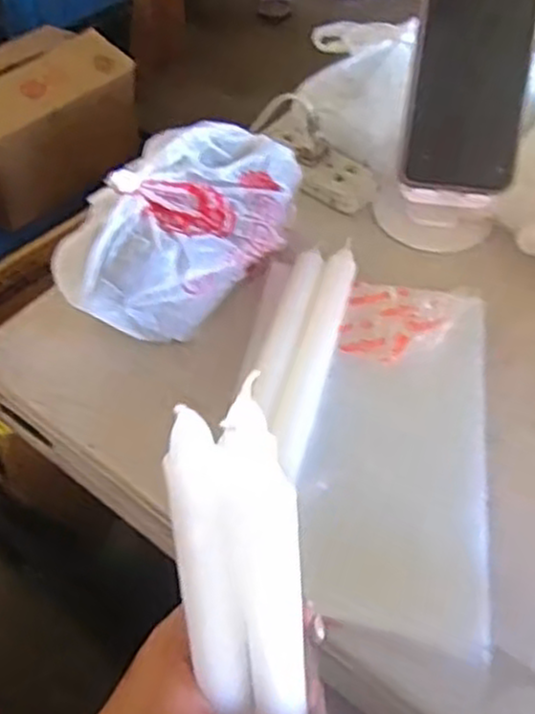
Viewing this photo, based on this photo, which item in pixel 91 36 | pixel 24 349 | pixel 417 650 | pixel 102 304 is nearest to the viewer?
pixel 417 650

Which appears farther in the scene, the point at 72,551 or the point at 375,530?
the point at 72,551

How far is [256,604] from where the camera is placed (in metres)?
0.289

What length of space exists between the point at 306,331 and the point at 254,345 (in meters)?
0.036

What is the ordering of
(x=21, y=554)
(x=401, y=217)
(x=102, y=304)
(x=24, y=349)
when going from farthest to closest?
(x=21, y=554) → (x=401, y=217) → (x=24, y=349) → (x=102, y=304)

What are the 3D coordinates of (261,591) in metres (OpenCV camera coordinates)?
(-0.003, 0.088, 0.287)

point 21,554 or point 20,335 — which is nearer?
point 20,335

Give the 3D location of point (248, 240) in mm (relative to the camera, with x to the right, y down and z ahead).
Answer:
(-14, -81, 525)

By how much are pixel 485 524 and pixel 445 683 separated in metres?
0.091

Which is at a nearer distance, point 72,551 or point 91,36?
point 72,551

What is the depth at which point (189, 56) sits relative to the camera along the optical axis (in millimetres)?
2246

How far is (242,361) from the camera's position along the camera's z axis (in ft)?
1.670

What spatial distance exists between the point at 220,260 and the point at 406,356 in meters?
0.141

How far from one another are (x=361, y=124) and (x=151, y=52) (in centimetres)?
162.2

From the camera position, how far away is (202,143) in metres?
0.541

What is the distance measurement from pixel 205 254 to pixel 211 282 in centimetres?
2.0

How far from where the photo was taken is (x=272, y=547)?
0.282m

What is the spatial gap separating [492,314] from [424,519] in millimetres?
179

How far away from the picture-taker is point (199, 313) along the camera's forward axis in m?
0.517

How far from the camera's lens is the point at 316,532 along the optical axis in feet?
1.427

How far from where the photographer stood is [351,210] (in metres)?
0.628

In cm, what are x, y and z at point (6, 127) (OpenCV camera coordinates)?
(-45.9, -40.3, 128.6)

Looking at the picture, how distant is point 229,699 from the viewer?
0.299 metres
